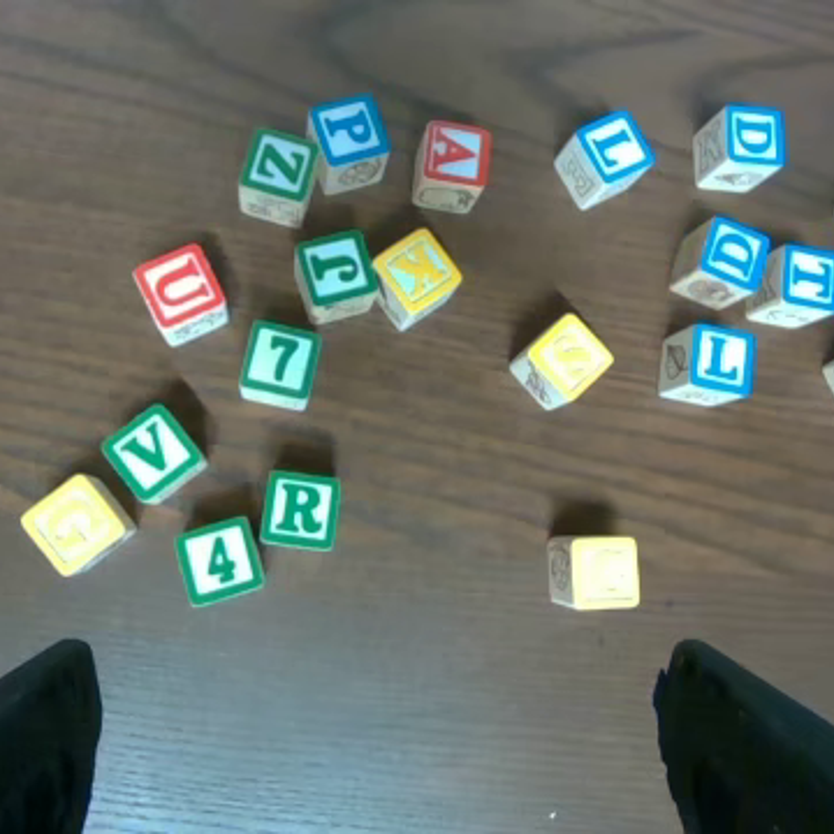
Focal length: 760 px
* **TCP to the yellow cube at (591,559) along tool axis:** 19.5cm
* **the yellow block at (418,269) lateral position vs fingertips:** 2.0cm right
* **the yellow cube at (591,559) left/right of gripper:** right
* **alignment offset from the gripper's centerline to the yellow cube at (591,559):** 9.5cm right, 12.6cm down
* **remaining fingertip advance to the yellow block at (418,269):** 25.6cm
